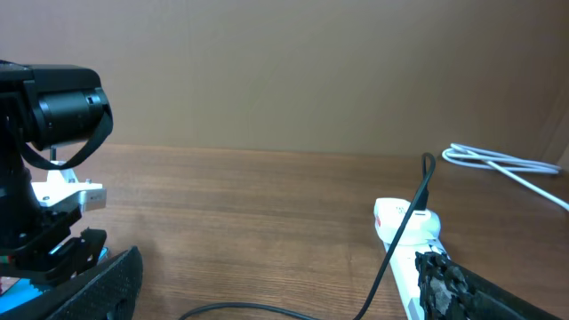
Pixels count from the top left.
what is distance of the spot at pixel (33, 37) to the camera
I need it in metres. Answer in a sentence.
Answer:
In this image, the depth of the spot at pixel (33, 37) is roughly 0.585 metres.
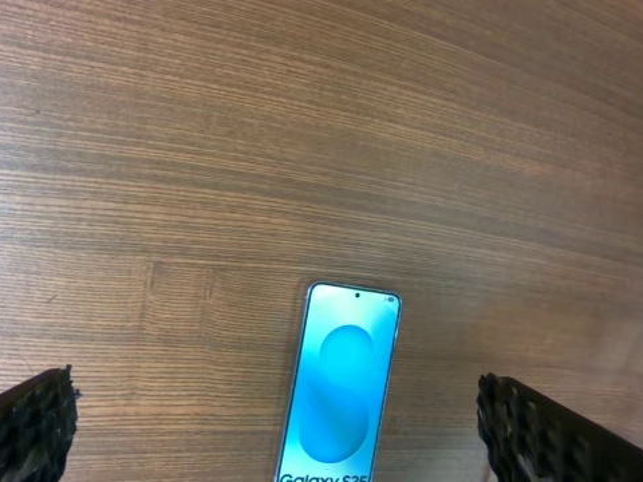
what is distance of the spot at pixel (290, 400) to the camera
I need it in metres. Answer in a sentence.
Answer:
In this image, the depth of the spot at pixel (290, 400) is roughly 0.288 metres.
